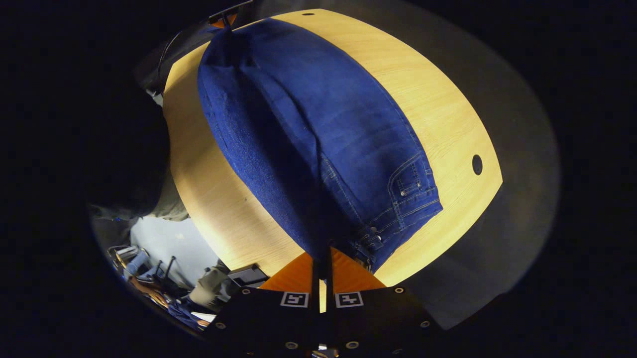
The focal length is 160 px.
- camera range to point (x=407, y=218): 223 millimeters
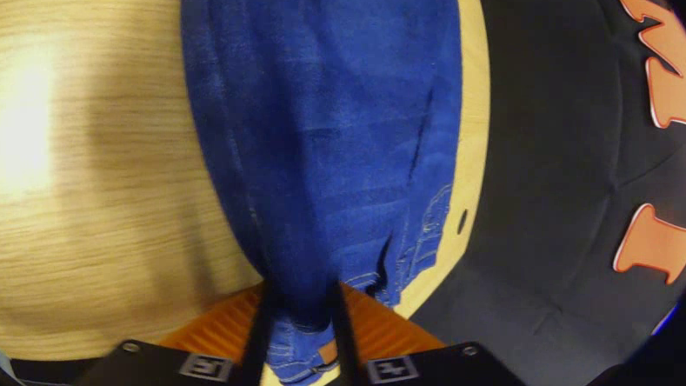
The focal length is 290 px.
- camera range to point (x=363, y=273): 172 millimeters
